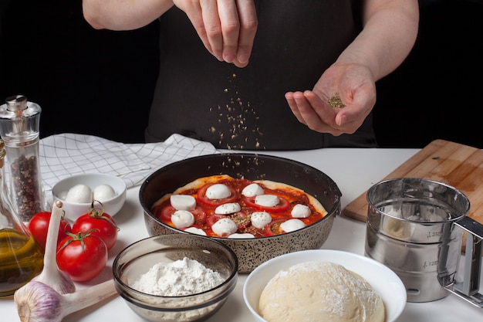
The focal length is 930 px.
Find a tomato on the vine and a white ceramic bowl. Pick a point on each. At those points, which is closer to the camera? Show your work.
Tomato on the vine: pixel (82, 255), depth ≈ 111.2 cm
White ceramic bowl: pixel (92, 184), depth ≈ 132.5 cm
Compare the depths: 111.2 < 132.5
Closer: tomato on the vine
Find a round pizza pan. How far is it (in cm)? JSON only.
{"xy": [248, 171], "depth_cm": 136.9}
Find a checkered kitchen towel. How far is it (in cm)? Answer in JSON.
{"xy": [112, 157], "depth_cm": 145.9}
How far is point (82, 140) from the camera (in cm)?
151.0
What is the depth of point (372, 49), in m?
1.454
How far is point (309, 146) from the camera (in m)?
1.538
